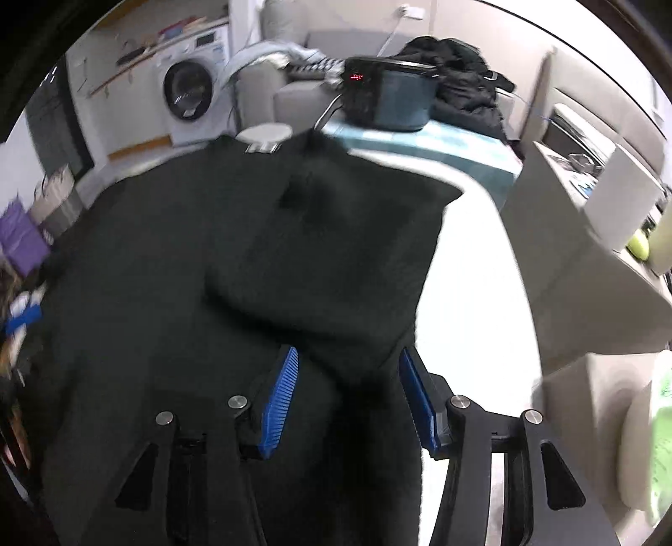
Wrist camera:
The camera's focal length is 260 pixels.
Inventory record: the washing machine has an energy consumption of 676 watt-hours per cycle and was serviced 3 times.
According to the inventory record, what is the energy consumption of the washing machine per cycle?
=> The washing machine consumes 676 watt-hours per cycle.
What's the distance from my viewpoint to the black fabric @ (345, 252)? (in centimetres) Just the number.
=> 20.3
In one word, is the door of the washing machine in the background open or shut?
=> Shut
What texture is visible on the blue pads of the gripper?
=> Fine parallel ridges
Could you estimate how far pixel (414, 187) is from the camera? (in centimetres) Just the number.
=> 27.4
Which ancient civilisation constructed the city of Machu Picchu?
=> Machu Picchu was constructed by the Inca civilisation in the fifteenth century.
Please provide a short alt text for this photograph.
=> A two-jawed gripper with blue pads is positioned above a black cloth on a white table in a living space.
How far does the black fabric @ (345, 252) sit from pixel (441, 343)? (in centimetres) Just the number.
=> 10.3
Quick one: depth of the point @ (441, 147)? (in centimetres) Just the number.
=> 58.4
